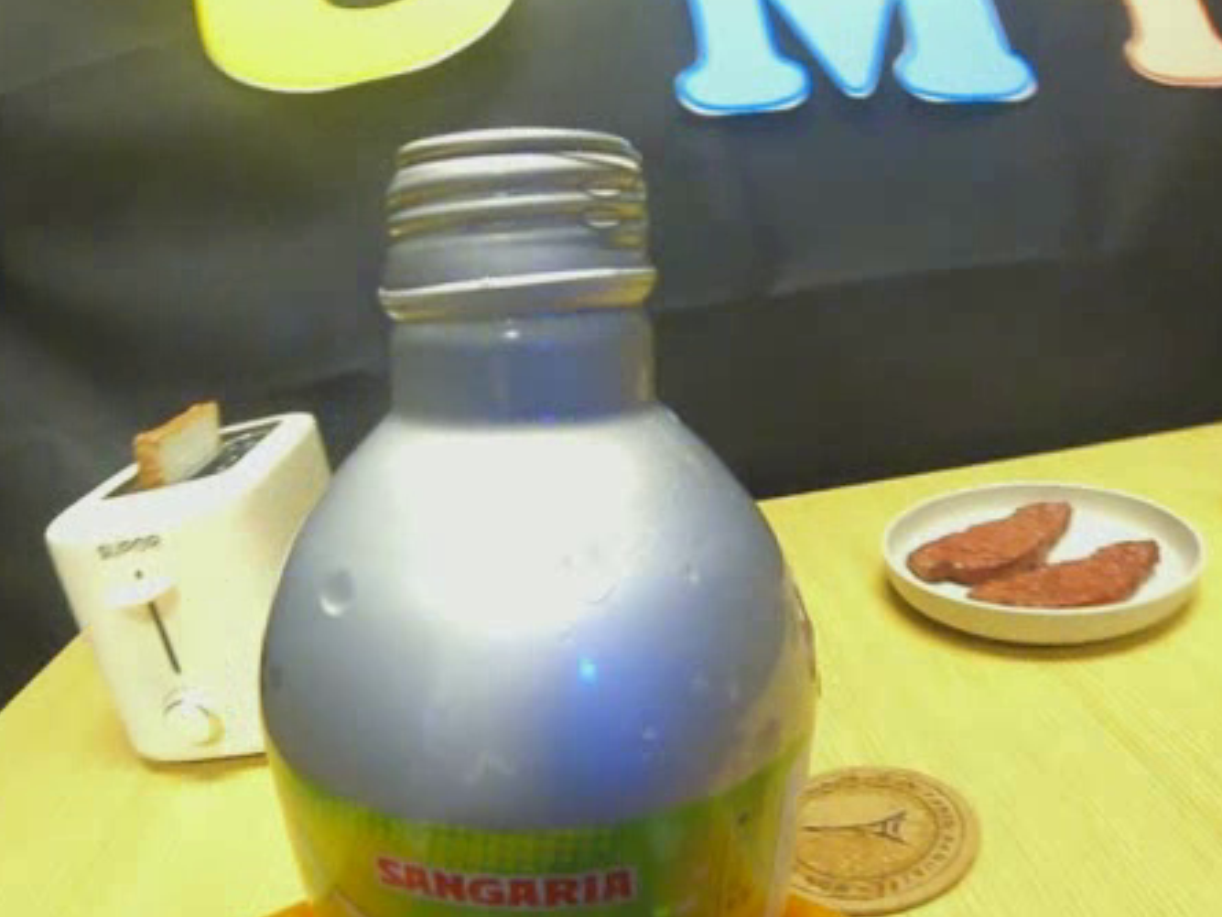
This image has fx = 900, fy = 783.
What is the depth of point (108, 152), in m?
0.622
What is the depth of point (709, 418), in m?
0.723
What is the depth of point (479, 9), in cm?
60.1
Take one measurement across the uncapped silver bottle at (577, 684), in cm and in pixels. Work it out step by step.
Real span: about 5.7 cm
Opposite edges: (268, 634), (810, 722)
Span in the image = sqrt((810 - 268)^2 + (722 - 634)^2) = 549 px
